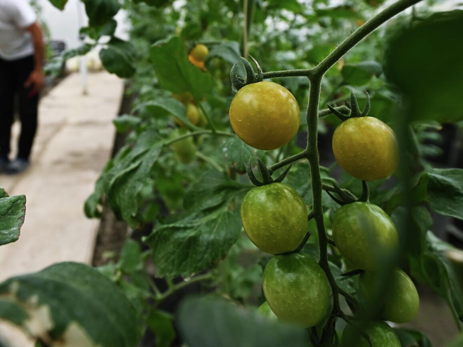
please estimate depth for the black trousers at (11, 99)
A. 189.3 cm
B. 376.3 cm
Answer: B
